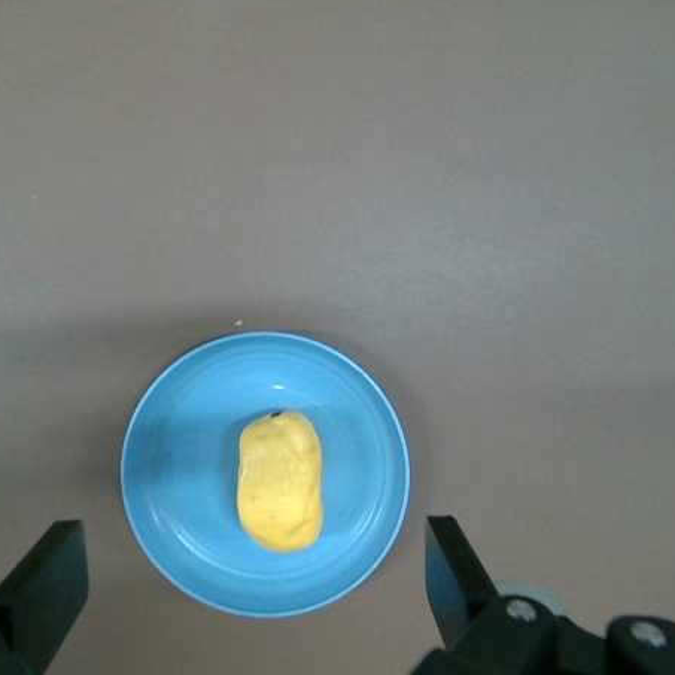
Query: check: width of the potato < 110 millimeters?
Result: yes
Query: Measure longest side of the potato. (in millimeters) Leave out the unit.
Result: 90
